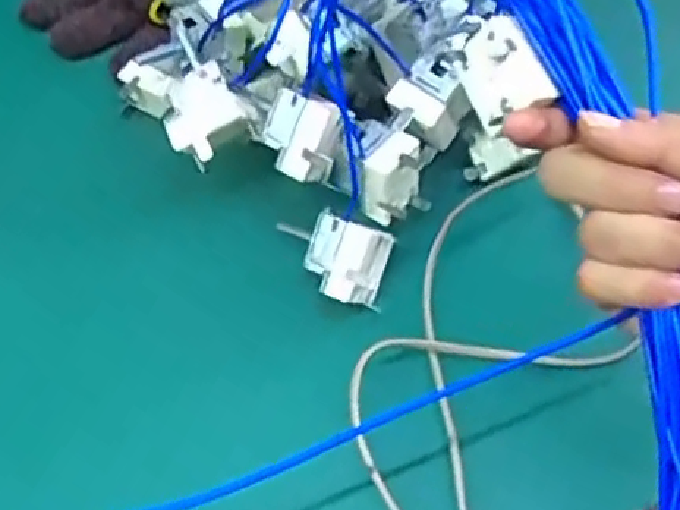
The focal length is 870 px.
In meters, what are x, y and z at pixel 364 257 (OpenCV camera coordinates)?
(0.011, 0.001, 0.402)

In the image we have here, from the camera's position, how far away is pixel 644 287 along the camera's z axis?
0.28m

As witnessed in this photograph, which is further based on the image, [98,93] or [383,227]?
[98,93]

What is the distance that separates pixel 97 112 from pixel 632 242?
0.33m

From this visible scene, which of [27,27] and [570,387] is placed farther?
[27,27]

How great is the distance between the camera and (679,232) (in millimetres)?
281

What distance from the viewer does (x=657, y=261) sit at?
0.923ft

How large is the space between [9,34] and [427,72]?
0.27 m

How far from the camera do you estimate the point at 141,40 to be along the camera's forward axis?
500 millimetres

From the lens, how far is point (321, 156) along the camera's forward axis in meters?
0.39

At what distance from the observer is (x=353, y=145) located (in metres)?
0.39

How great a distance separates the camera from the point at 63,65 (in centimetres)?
51.0

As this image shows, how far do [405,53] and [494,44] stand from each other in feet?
0.39

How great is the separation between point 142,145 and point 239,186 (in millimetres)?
68

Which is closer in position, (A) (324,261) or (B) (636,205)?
(B) (636,205)

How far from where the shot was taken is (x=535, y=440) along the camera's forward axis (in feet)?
1.29

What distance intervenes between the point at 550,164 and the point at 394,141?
117 mm

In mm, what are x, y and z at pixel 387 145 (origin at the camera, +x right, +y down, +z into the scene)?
(22, -50, 401)

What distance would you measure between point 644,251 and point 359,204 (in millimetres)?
163

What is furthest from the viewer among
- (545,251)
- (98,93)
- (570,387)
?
(98,93)

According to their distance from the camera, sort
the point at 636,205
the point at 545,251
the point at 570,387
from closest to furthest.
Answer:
the point at 636,205 → the point at 570,387 → the point at 545,251

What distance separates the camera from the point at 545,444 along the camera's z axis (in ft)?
1.28

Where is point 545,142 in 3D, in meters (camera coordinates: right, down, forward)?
(0.072, -0.039, 0.304)
